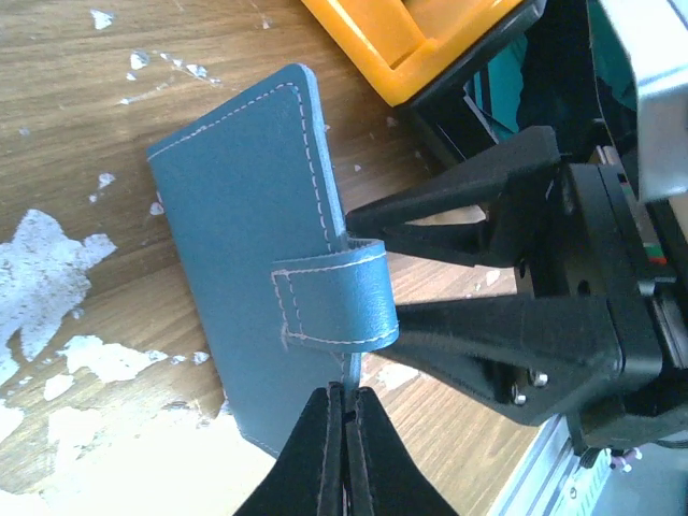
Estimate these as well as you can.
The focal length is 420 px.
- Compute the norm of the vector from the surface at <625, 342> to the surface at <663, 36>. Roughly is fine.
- 7 centimeters.
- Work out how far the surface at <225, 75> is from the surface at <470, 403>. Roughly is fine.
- 23 centimeters.
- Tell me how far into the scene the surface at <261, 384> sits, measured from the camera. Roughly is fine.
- 13 centimeters.
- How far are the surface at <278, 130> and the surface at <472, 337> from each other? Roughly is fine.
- 7 centimeters.
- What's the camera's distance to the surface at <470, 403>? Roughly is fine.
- 27 centimeters.
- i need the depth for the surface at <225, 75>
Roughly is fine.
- 16 centimeters.
